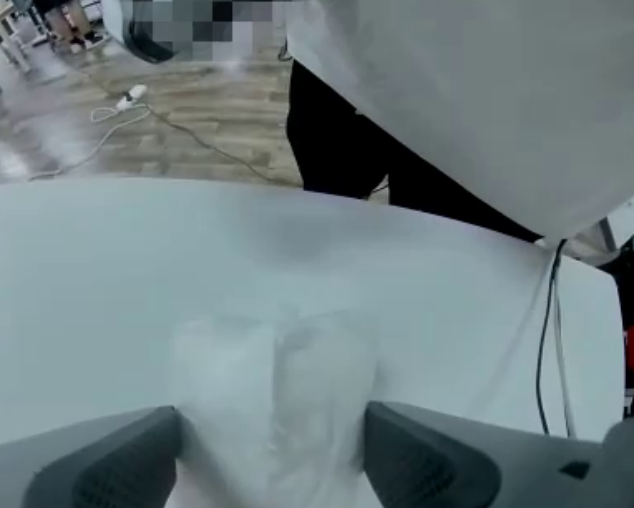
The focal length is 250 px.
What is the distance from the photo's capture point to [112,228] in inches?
6.01

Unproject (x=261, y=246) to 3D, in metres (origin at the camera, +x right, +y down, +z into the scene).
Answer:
(-0.038, -0.006, 0.169)

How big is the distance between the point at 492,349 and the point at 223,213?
0.755ft

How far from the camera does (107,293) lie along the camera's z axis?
0.133 m

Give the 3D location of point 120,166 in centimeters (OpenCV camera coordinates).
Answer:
(-99.6, -49.2, 104.6)

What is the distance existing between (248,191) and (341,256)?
0.085 meters

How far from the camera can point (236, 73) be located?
1482mm

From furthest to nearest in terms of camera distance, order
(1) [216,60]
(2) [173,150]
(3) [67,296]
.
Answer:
(1) [216,60]
(2) [173,150]
(3) [67,296]

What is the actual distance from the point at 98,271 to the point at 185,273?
6.8 cm

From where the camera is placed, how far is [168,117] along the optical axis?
4.038 ft

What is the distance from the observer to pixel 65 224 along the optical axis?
146 millimetres

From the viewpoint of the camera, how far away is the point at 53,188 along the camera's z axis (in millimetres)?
156

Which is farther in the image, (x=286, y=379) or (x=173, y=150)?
(x=173, y=150)

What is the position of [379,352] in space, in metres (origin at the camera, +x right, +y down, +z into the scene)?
(0.042, 0.063, 0.154)

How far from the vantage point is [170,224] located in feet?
0.533

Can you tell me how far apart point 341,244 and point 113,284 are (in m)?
0.164

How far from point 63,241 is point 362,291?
235 millimetres

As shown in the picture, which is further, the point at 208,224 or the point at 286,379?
the point at 208,224

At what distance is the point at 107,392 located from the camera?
0.355ft

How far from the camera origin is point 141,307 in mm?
135

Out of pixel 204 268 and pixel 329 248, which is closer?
pixel 204 268

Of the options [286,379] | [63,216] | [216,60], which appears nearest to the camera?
[286,379]

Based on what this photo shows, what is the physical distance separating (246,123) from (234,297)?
1.398m
